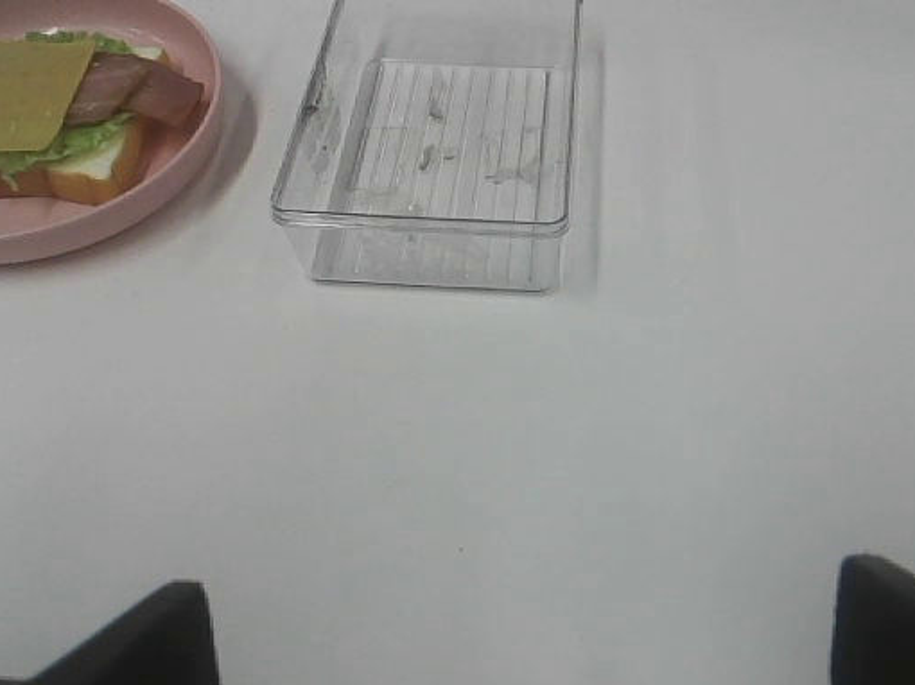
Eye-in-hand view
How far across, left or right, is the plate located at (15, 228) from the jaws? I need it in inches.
9.3 in left
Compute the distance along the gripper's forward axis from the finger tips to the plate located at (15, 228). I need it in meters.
0.347 m
